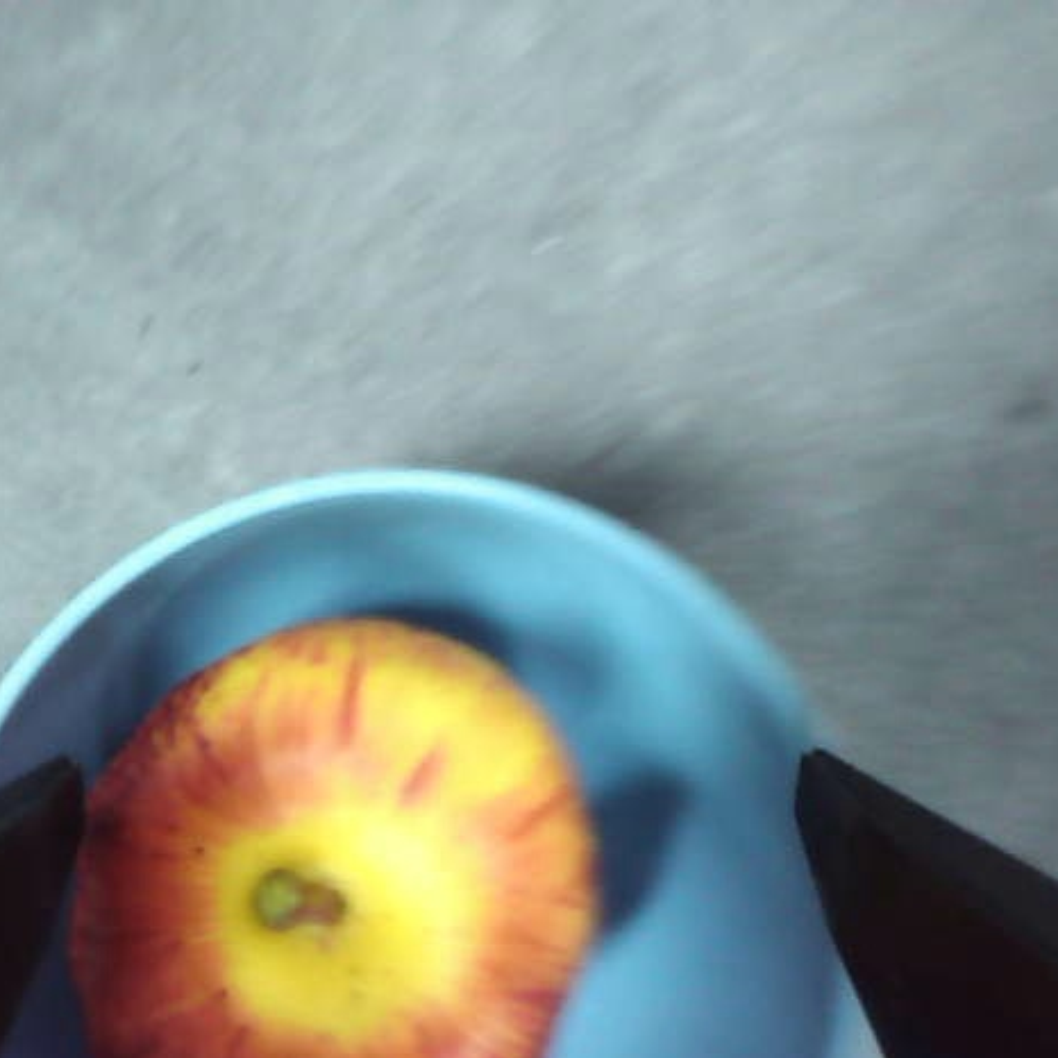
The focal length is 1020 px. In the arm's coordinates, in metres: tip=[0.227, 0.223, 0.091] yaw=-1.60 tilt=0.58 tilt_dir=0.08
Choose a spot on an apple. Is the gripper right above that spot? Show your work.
Apple: pixel (334, 895)
Going straight down, the gripper lands at: (448, 787)
Gap right in the picture: about -0.014 m
Gap up in the picture: about -0.012 m
Picture right, in the arm's axes = (cos(yaw), sin(yaw)) = (cos(-1.60), sin(-1.60)) = (-0.029, -1.000)
Picture up, in the arm's axes = (-sin(yaw), cos(yaw)) = (1.000, -0.029)
Move = gap right * picture right + gap up * picture up = -0.014 * (-0.029, -1.000) + (-0.012) * (1.000, -0.029) = (-0.012, 0.014) m
Target = tip + move = (0.227, 0.223) + (-0.012, 0.014) = (0.215, 0.237) m
Length of the move = sqrt((-0.012)^2 + 0.014^2) = 0.018 m
Lined up (within 0.02 m)? 0.018 < 0.02, so yes
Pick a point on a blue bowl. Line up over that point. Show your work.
Blue bowl: pixel (711, 986)
Going straight down, the gripper lands at: (448, 787)
Gap right in the picture: about 0.038 m
Gap up in the picture: about -0.029 m
Picture right, in the arm's axes = (cos(yaw), sin(yaw)) = (cos(-1.60), sin(-1.60)) = (-0.029, -1.000)
Picture up, in the arm's axes = (-sin(yaw), cos(yaw)) = (1.000, -0.029)
Move = gap right * picture right + gap up * picture up = 0.038 * (-0.029, -1.000) + (-0.029) * (1.000, -0.029) = (-0.030, -0.037) m
Target = tip + move = (0.227, 0.223) + (-0.030, -0.037) = (0.197, 0.186) m
Length of the move = sqrt((-0.030)^2 + (-0.037)^2) = 0.048 m
Lined up before the move (within 0.02 m)? 0.048 >= 0.02, so no
